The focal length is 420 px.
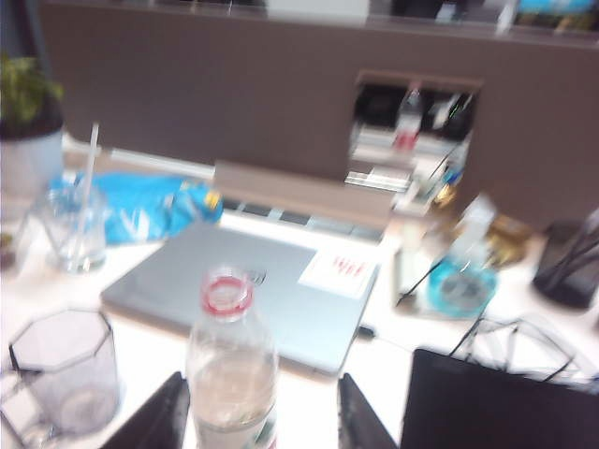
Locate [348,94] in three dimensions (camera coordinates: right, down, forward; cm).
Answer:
(7.7, -22.9, 75.4)

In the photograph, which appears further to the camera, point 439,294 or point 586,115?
point 586,115

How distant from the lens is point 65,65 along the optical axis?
94.8 centimetres

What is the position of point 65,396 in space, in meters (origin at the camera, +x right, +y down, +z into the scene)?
(-0.203, 0.147, 0.361)

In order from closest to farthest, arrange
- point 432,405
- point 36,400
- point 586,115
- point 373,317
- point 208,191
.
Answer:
point 36,400
point 432,405
point 373,317
point 586,115
point 208,191

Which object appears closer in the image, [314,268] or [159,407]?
[159,407]

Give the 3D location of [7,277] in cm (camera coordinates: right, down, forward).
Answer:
(-42.2, 7.7, 60.7)

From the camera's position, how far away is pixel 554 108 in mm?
651

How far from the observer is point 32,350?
0.382 metres

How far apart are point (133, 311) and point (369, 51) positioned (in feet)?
1.772

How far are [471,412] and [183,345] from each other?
326mm

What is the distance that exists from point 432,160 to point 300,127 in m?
0.252

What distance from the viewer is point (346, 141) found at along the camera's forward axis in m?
0.796

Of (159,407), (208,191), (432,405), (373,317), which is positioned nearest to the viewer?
(159,407)

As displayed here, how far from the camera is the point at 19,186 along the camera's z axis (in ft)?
2.583

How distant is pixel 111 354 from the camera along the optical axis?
38.4cm

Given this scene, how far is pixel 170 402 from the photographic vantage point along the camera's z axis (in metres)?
0.091

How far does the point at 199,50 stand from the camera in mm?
817

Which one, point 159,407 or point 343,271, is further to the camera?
point 343,271

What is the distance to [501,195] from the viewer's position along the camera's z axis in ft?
2.429

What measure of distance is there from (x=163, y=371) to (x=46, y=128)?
0.576 metres

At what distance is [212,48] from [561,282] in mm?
704

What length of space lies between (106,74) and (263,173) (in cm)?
41.7
